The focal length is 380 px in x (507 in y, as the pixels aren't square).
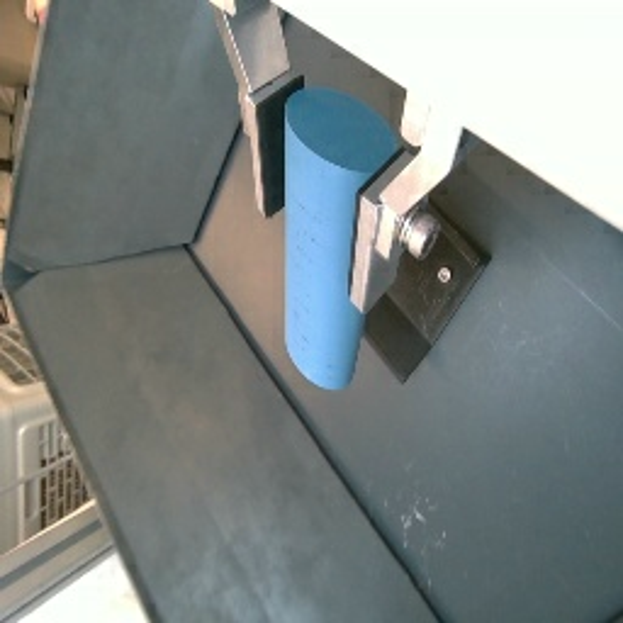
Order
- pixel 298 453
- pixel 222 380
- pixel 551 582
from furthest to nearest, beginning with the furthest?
pixel 222 380 → pixel 298 453 → pixel 551 582

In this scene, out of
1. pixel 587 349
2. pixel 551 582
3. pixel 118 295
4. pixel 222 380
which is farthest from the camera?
pixel 118 295

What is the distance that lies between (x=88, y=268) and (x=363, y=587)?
445 millimetres

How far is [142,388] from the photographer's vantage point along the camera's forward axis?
443 millimetres

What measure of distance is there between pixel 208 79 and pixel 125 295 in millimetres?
227

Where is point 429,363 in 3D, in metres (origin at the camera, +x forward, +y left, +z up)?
(0.356, -0.117, -0.037)

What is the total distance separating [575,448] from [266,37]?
0.326m

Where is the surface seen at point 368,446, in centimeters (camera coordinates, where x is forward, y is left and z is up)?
(39.6, -6.7, -10.6)

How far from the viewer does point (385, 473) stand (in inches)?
15.27

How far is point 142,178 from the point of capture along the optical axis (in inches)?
18.28

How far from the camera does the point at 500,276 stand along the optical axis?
0.320 metres

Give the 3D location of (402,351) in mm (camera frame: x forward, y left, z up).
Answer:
(343, -89, -27)

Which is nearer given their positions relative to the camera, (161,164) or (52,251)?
(161,164)

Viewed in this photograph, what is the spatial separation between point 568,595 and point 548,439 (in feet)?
0.321

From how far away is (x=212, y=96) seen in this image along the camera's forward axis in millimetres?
430

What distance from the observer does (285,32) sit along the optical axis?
16.12 inches

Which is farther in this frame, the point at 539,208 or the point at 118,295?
the point at 118,295

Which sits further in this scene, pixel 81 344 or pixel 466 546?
pixel 81 344

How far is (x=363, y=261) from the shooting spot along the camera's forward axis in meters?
0.118

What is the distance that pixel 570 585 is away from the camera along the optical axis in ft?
1.014

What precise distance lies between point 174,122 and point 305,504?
1.162ft

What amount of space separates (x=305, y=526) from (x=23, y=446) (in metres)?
0.741

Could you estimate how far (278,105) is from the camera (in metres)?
0.130
